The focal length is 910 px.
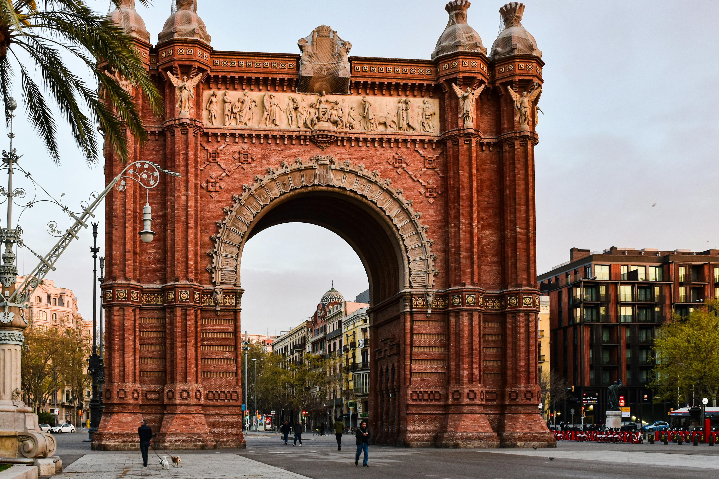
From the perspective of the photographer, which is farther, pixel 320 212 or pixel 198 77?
pixel 320 212

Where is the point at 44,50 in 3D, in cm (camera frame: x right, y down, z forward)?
(-705, -424, 1984)

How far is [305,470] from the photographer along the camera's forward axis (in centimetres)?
2449

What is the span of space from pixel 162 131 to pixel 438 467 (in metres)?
18.9

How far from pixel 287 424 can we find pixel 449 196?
1808 centimetres

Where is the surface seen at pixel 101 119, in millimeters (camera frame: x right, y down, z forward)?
(-5981, -2789, 20692)

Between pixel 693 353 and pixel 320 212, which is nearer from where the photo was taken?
pixel 320 212

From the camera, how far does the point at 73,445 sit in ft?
147

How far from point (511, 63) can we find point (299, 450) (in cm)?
1918

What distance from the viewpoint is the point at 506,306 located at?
3883cm

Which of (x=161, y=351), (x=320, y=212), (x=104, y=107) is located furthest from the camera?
(x=320, y=212)

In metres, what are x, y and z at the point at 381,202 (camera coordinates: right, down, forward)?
(0.94, -1.59, 38.83)

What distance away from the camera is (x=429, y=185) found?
1556 inches

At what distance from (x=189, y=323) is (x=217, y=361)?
2183mm

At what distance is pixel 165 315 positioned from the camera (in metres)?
36.0

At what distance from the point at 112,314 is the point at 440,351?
44.7 feet

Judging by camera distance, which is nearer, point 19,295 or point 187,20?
point 19,295

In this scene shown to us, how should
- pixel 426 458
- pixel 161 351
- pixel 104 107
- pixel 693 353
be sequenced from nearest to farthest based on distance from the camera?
pixel 104 107 → pixel 426 458 → pixel 161 351 → pixel 693 353

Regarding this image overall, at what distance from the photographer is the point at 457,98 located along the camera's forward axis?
38.9 meters

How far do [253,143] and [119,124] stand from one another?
53.3 feet

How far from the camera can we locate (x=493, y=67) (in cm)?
4019

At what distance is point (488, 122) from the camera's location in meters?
40.2

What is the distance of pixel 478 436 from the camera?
37.1 meters
